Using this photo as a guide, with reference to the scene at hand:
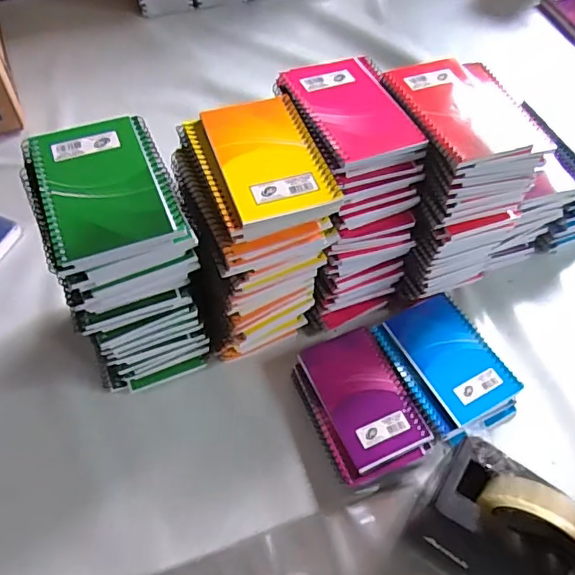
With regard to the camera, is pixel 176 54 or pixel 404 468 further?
pixel 176 54

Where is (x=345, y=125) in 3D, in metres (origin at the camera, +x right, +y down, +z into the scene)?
(0.050, -0.140, 0.460)

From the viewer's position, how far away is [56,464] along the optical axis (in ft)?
1.648

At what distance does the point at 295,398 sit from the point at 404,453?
12.2 cm

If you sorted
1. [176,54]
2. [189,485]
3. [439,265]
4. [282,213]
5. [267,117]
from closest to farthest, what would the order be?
[282,213] < [267,117] < [189,485] < [439,265] < [176,54]

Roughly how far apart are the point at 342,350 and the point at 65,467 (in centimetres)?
28.8

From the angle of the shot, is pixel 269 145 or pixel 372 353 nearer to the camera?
pixel 269 145

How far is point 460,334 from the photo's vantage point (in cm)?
56.9

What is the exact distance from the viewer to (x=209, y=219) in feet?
1.429

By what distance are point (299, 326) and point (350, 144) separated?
213 mm

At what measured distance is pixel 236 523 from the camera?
0.484 m

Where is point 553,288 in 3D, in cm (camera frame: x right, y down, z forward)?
(33.7, 0.1, 67.6)

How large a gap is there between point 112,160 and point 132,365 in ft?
0.687

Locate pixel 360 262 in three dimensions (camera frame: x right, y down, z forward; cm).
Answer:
(7.3, -2.5, 53.2)

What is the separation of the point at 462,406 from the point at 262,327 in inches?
8.37

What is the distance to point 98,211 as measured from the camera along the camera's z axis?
38.1 centimetres

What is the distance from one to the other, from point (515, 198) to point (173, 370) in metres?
0.382

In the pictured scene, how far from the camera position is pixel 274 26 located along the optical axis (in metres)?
0.974

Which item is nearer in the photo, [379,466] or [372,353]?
[379,466]

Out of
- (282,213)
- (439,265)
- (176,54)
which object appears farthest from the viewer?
(176,54)

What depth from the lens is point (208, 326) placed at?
1.792 ft

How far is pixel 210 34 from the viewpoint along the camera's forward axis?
2.984 ft

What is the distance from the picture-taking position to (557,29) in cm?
96.3
